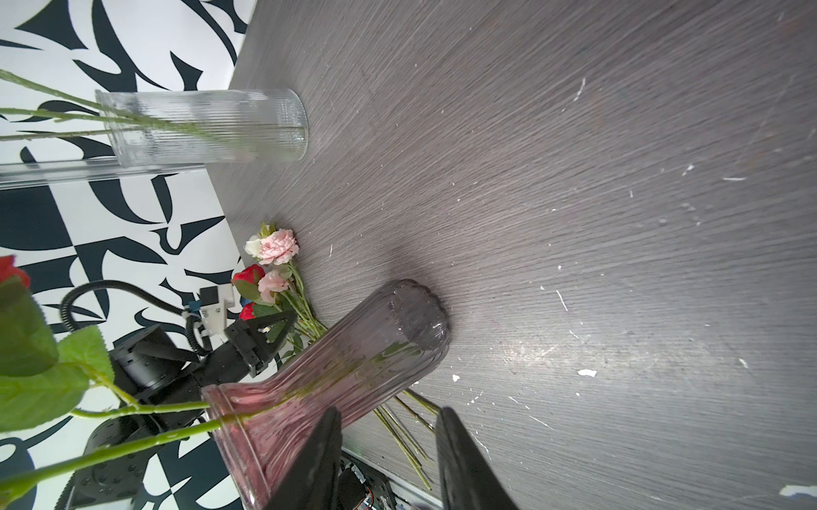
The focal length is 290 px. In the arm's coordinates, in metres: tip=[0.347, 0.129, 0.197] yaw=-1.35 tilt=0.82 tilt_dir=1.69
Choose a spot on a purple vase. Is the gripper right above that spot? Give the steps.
Purple vase: pixel (372, 364)
Spot straight below the gripper: (567, 260)
Error right in the picture ≈ -0.102 m
Error up in the picture ≈ -0.091 m
Picture right, in the arm's axes = (cos(yaw), sin(yaw)) = (cos(-1.35), sin(-1.35)) = (0.219, -0.976)
Picture up, in the arm's axes = (-sin(yaw), cos(yaw)) = (0.976, 0.219)
Move = error right × picture right + error up × picture up = -0.102 × (0.219, -0.976) + (-0.091) × (0.976, 0.219) = (-0.111, 0.080) m
New position = tip + move = (0.347, 0.129) + (-0.111, 0.080) = (0.236, 0.209) m
Distance to move = √((-0.111)² + 0.080²) = 0.137 m
Lined up (within 0.02 m)? 0.137 ≥ 0.02, so no
